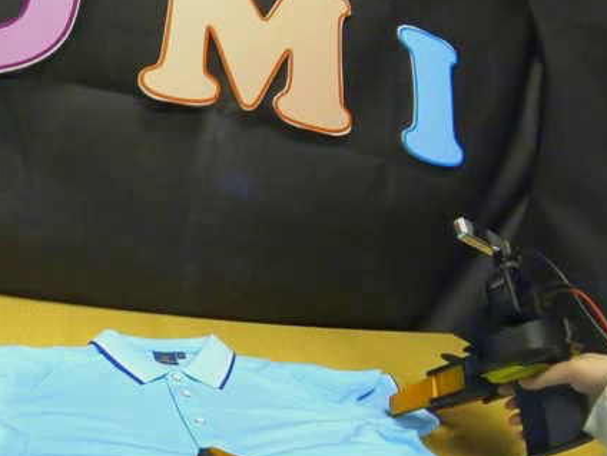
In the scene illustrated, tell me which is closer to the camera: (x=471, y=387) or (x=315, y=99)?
(x=471, y=387)

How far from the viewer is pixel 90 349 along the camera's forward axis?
0.426 meters

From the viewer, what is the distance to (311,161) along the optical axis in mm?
663

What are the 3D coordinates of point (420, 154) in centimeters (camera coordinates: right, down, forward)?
(20.5, -13.6, 74.7)

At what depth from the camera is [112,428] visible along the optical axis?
29.5 cm

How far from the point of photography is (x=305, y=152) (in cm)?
65.6

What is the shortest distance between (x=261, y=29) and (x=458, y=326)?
679mm

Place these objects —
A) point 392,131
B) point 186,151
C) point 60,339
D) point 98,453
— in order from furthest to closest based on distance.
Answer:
point 392,131, point 186,151, point 60,339, point 98,453

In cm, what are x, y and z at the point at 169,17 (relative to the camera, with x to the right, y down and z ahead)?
(-14.5, -32.0, 54.0)

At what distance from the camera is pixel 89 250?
1.806 feet

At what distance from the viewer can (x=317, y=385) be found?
48.2cm

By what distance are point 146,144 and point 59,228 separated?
0.171 meters

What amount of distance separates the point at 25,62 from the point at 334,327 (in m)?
0.653

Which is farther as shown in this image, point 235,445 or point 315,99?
point 315,99

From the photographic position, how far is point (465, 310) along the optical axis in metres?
0.865

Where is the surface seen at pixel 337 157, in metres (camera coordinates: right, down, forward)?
(0.055, -0.116, 0.681)

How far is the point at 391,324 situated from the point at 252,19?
592 mm

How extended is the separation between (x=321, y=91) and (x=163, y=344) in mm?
449

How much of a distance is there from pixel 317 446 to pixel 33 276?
44.0 centimetres

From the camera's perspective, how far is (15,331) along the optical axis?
1.382 ft

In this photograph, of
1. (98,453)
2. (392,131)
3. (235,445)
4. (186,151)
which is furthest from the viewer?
(392,131)

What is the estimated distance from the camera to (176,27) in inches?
21.50

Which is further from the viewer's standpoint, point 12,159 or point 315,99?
point 315,99
